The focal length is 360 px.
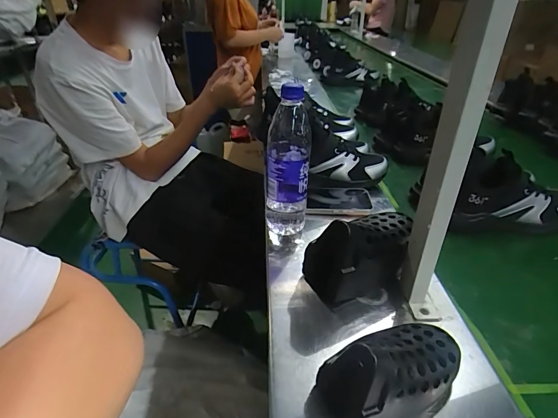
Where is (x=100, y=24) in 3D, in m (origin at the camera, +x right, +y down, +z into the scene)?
(-0.372, -0.385, 0.746)

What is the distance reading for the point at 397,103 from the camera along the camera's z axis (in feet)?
2.93

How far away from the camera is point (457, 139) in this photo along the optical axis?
0.34 meters

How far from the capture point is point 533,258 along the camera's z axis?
0.57 meters

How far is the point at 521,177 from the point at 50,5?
6.885 ft

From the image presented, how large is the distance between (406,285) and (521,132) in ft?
2.51

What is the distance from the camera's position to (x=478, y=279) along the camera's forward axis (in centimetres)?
52.2

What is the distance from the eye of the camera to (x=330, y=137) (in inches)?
26.33

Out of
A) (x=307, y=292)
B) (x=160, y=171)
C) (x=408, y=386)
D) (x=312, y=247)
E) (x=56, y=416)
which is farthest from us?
(x=160, y=171)

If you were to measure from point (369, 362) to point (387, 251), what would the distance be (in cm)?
17.1

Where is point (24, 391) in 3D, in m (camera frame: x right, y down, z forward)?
(-0.109, 0.079, 0.154)

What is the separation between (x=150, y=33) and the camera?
93.8cm

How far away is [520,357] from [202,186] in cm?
79.6

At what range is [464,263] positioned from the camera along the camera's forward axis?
21.65 inches

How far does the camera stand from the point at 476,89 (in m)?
0.31

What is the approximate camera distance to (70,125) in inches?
32.07

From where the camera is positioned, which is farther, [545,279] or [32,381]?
[545,279]

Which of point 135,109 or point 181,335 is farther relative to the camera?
point 181,335

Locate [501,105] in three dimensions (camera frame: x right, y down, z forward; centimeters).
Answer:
(65.6, -30.4, 105.3)

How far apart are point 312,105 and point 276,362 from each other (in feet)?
2.21

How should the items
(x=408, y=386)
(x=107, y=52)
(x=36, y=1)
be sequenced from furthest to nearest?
(x=36, y=1), (x=107, y=52), (x=408, y=386)

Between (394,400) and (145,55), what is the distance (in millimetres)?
1016

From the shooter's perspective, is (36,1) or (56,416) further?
(36,1)
